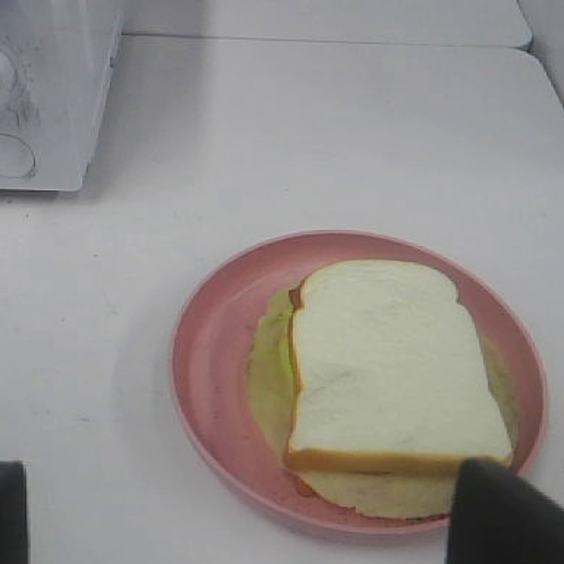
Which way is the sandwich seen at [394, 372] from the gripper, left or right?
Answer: right
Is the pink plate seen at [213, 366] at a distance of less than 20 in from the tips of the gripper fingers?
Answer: Yes.
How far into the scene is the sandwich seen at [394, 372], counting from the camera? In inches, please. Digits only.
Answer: 15
